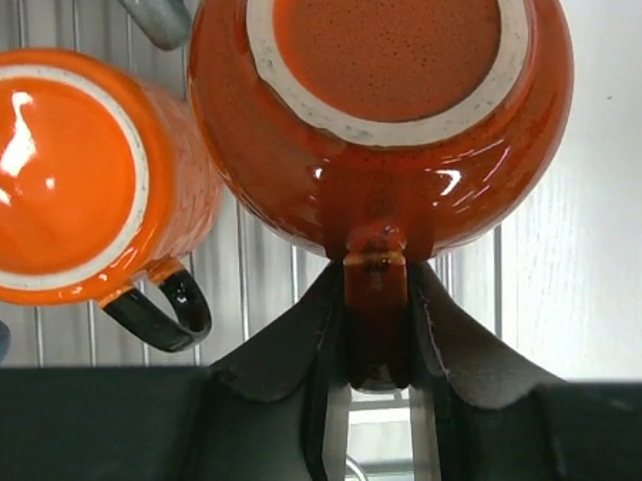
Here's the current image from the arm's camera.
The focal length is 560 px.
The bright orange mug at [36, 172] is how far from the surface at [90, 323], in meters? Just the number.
0.151
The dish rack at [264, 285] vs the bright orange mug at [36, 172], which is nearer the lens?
bright orange mug
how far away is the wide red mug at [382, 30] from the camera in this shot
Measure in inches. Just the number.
3.9
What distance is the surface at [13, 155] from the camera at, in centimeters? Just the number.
17.9
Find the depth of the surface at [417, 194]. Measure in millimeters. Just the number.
103
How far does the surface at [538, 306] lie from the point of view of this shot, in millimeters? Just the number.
320
